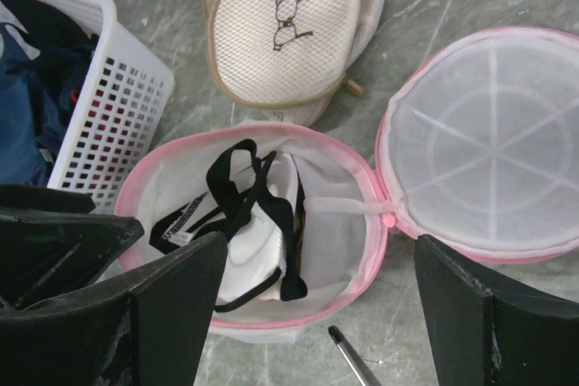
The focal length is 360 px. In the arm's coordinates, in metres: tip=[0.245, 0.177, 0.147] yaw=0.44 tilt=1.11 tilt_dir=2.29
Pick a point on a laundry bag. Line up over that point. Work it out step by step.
Laundry bag: at (332, 239)
Spot straight below the gripper: (416, 247)
Error right in the picture ≈ -0.038 m
Error up in the picture ≈ 0.004 m
Picture right, in the arm's axes = (cos(yaw), sin(yaw)) = (cos(0.44), sin(0.44)) = (0.905, 0.426)
Picture up, in the arm's axes = (-sin(yaw), cos(yaw)) = (-0.426, 0.905)
Move = error right * picture right + error up * picture up = -0.038 * (0.905, 0.426) + 0.004 * (-0.426, 0.905) = (-0.036, -0.013) m
Target = tip + move = (0.245, 0.177) + (-0.036, -0.013) = (0.209, 0.164) m
Length of the move = sqrt((-0.036)^2 + (-0.013)^2) = 0.038 m
Already lined up (within 0.02 m)? 0.038 >= 0.02, so no
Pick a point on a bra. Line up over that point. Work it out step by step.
Bra: at (262, 227)
Spot straight below the gripper: (416, 247)
Error right in the picture ≈ -0.063 m
Error up in the picture ≈ 0.011 m
Picture right, in the arm's axes = (cos(yaw), sin(yaw)) = (cos(0.44), sin(0.44)) = (0.905, 0.426)
Picture up, in the arm's axes = (-sin(yaw), cos(yaw)) = (-0.426, 0.905)
Move = error right * picture right + error up * picture up = -0.063 * (0.905, 0.426) + 0.011 * (-0.426, 0.905) = (-0.062, -0.017) m
Target = tip + move = (0.245, 0.177) + (-0.062, -0.017) = (0.183, 0.160) m
Length of the move = sqrt((-0.062)^2 + (-0.017)^2) = 0.064 m
Already lined up (within 0.02 m)? 0.064 >= 0.02, so no
